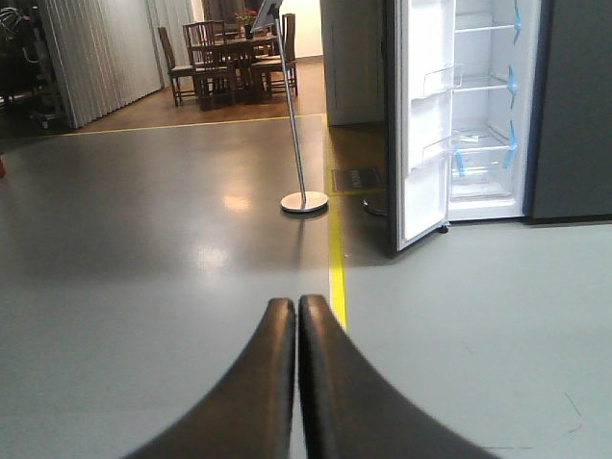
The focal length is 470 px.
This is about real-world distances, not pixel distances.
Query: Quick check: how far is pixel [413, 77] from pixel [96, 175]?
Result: 2.79 m
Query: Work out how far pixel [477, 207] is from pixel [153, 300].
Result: 1.48 m
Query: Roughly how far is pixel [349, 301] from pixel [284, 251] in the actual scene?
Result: 0.52 m
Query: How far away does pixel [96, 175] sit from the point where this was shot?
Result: 3.64 m
